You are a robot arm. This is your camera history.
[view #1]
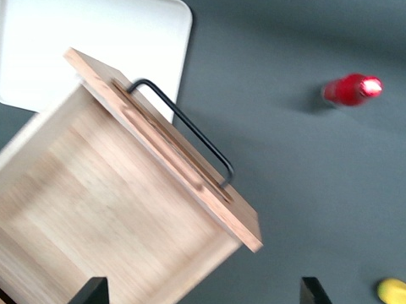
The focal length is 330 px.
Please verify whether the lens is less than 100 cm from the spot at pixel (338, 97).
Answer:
Yes
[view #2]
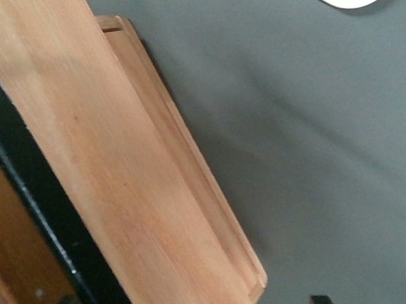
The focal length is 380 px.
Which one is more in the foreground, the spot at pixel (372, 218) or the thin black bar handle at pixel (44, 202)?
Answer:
Closer: the thin black bar handle at pixel (44, 202)
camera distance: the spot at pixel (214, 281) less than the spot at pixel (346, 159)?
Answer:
Yes
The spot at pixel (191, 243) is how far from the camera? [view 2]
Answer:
The spot at pixel (191, 243) sits about 23.4 cm away.
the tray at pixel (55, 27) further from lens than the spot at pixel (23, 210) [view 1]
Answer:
Yes
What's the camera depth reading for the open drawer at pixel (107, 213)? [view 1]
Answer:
Approximately 48.2 cm.
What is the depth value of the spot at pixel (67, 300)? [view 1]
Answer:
Somewhere near 47.9 cm.
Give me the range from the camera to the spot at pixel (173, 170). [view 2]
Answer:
Depth: 24.3 cm.
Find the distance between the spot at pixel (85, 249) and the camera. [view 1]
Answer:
48.9 cm, roughly.
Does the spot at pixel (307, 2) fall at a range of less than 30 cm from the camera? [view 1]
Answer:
No
